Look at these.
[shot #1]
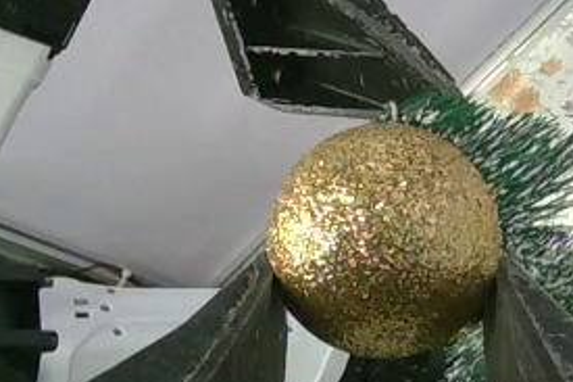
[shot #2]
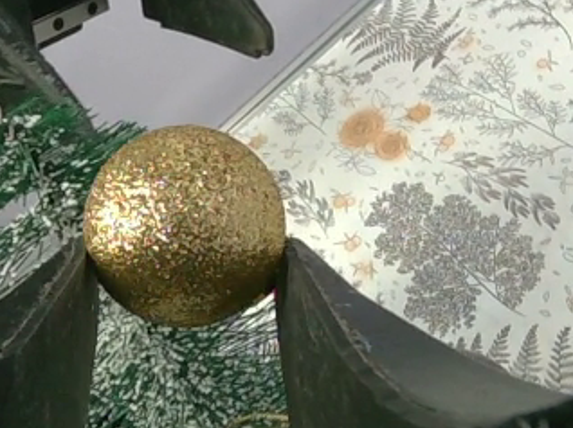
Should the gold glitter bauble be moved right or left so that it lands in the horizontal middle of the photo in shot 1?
left

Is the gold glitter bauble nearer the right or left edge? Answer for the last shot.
left

